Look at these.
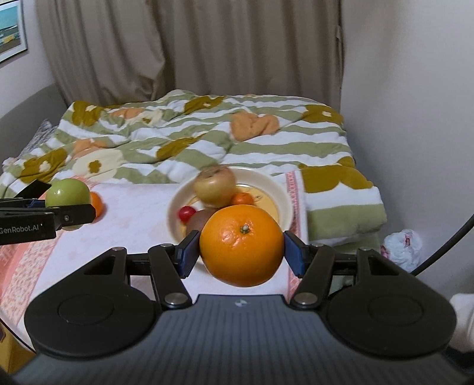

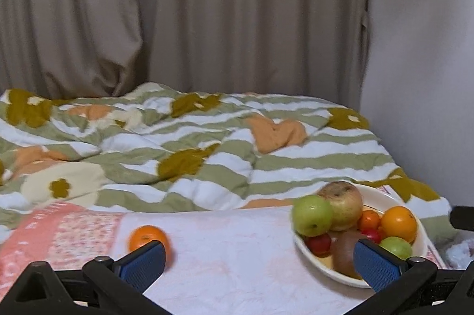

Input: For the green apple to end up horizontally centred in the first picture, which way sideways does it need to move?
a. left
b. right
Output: b
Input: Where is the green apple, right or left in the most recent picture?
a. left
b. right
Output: b
